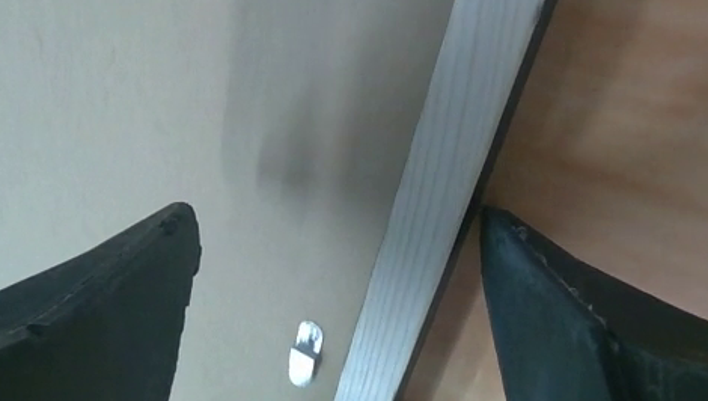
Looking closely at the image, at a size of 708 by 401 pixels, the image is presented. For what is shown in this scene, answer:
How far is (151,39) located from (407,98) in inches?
2.76

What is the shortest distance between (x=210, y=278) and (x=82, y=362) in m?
0.10

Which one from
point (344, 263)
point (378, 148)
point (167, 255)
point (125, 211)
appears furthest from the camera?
point (125, 211)

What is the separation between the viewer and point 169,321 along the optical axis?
0.426 feet

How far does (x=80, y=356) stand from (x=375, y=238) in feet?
0.27

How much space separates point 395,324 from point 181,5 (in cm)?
9.4

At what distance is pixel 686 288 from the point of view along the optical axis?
5.42 inches

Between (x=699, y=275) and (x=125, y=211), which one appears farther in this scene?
(x=125, y=211)

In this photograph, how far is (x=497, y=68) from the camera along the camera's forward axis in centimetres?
11.9

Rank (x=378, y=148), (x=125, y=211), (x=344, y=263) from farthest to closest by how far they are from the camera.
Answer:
(x=125, y=211) > (x=344, y=263) > (x=378, y=148)

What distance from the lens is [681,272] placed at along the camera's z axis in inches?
5.36

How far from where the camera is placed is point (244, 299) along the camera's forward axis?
19.5 cm

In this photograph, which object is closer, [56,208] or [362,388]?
[362,388]

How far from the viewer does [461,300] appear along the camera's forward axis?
167 mm

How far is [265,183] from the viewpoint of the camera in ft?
0.55

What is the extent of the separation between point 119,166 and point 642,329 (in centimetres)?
15.6

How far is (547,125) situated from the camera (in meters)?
0.13

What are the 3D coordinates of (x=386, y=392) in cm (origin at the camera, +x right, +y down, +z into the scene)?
(0.9, 5.2, 18.0)

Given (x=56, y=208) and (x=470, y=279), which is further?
(x=56, y=208)

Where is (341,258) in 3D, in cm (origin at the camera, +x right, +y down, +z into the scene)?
(-0.3, 1.5, 17.0)

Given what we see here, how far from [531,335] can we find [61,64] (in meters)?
0.15

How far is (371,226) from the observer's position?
6.31 inches

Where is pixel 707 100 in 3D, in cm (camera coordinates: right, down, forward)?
(6.5, -1.8, 11.6)
